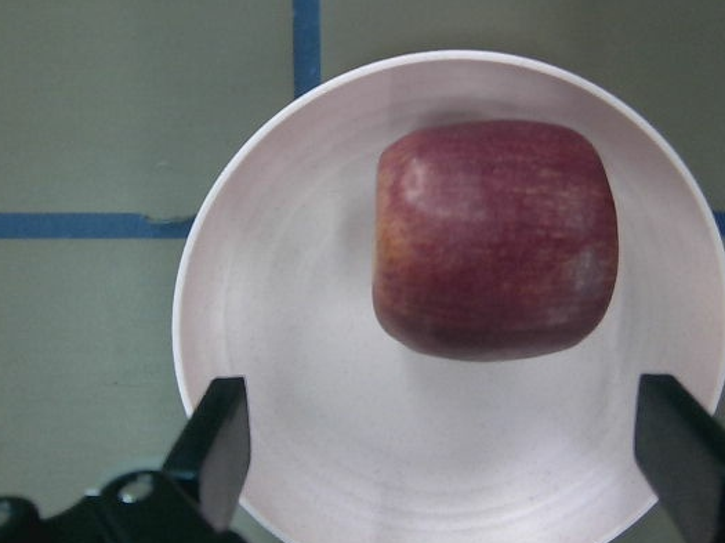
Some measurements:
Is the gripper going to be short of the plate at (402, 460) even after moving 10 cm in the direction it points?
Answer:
No
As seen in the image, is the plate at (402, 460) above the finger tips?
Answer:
No
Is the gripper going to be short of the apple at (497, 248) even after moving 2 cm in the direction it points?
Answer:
No
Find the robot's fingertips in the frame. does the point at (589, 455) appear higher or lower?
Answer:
Lower
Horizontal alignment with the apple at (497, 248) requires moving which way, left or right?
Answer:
Right
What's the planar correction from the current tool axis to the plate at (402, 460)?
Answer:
Left 1.0 cm; down 6.8 cm
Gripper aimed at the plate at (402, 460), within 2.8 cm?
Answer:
No
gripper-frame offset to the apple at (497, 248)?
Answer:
Right 1.4 cm; up 3.5 cm; forward 1.0 cm
